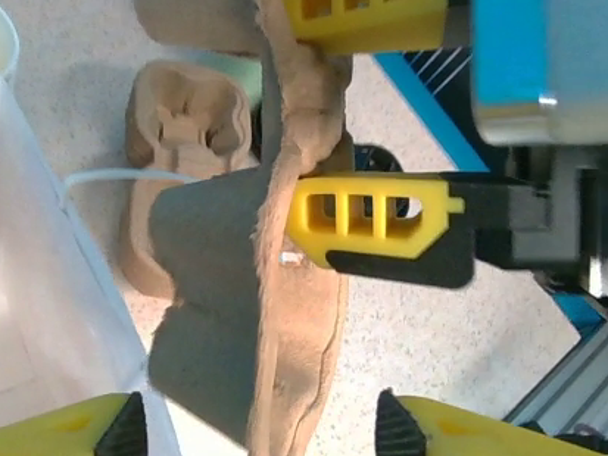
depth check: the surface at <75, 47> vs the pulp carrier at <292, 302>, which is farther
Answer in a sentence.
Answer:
The surface at <75, 47> is the more distant one.
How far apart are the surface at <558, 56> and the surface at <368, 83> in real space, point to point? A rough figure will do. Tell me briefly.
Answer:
708 mm
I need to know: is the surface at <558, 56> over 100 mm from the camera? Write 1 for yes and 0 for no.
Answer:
0
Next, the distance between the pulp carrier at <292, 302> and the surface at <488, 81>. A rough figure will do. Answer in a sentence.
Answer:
They're about 131 mm apart.
